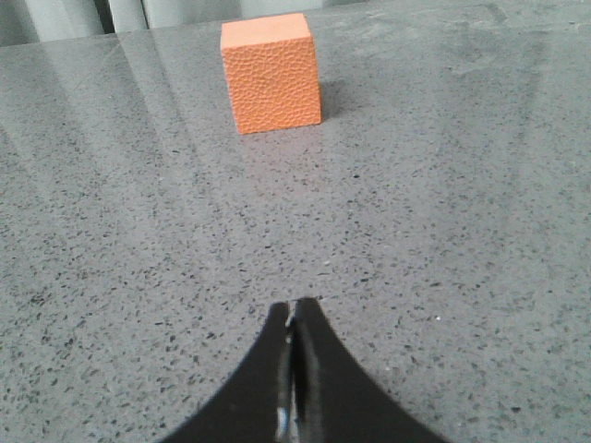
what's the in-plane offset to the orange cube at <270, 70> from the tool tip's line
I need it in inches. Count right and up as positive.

(-0.7, +2.1)

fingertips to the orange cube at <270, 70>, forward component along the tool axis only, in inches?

8.2

